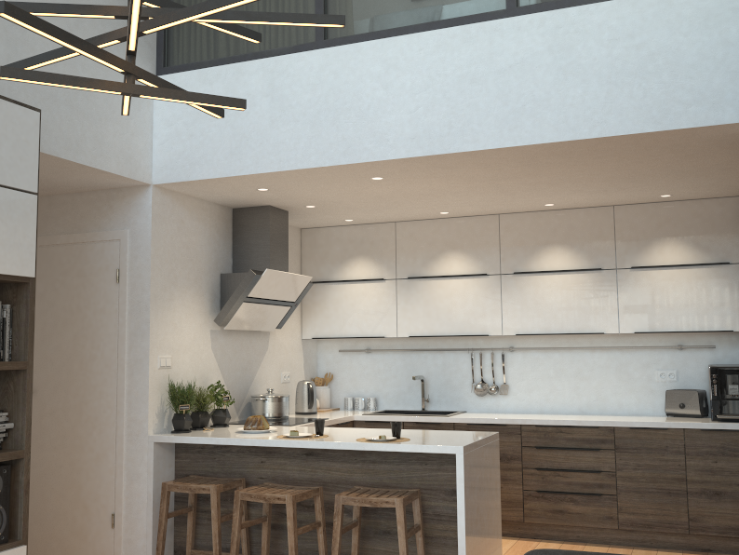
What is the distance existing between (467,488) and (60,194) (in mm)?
3238

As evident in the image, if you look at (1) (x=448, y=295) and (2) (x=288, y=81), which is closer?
(2) (x=288, y=81)

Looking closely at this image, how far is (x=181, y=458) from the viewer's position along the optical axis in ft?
17.0

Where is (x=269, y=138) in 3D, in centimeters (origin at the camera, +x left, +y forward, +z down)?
(59, 487, -83)

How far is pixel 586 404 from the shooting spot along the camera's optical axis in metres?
6.40

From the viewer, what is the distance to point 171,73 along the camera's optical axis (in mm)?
5204

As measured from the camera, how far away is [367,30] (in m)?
4.74

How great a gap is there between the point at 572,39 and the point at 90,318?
336cm

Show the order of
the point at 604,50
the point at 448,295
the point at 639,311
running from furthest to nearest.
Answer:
the point at 448,295, the point at 639,311, the point at 604,50

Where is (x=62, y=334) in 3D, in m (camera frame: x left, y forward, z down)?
(1.99, 5.34, 0.37)

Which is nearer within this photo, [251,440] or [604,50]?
[604,50]

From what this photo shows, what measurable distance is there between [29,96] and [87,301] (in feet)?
4.96

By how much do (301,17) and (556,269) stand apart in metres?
4.47

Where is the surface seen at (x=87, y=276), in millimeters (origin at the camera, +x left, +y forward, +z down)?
(1815, 5295, -9)

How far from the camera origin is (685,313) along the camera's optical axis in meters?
5.88

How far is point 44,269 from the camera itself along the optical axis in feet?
17.8

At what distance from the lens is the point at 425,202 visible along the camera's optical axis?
19.4 ft

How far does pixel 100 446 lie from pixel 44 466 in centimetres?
47

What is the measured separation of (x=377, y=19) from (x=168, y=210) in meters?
1.81

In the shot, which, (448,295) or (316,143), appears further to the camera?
(448,295)

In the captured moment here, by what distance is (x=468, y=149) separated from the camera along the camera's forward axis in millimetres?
4404

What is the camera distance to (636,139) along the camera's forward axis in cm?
420

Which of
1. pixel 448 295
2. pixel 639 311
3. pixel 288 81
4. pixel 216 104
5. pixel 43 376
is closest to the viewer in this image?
pixel 216 104
